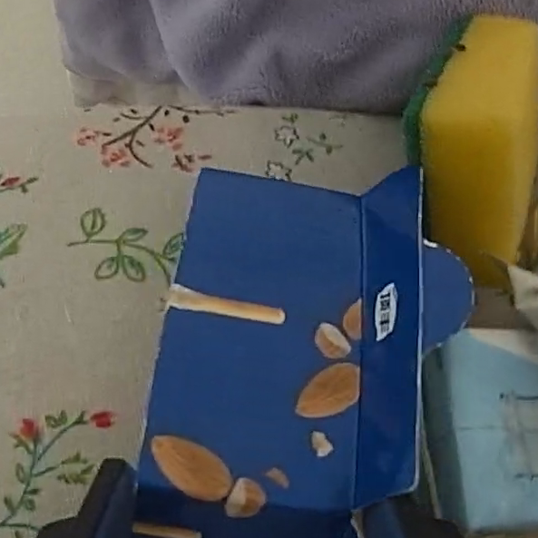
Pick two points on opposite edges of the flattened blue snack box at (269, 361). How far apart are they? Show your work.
Actual size ≈ 5.7 cm
Edges: (162, 327), (419, 408)
Size in the image = √((419 - 162)² + (408 - 327)²) = 269 px
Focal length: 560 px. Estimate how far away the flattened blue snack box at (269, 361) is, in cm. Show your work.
Distance = focal length × actual size / size in the image = 560 × 5.7 / 269 = 11.9 cm
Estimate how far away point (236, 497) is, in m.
0.109
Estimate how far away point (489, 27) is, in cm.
14.9
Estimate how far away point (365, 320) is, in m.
0.127
